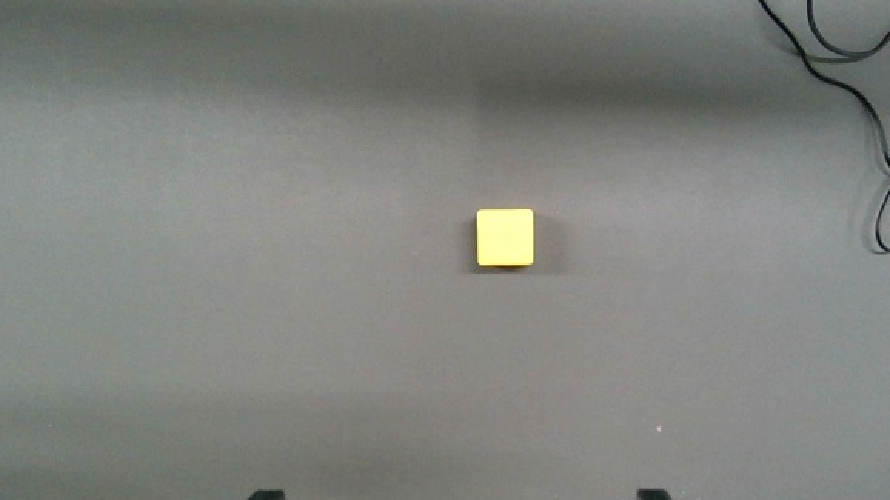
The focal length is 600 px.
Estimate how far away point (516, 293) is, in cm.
59.5
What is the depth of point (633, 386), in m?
0.597
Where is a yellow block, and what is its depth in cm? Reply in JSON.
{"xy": [504, 230], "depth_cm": 54.1}
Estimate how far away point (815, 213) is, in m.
0.570
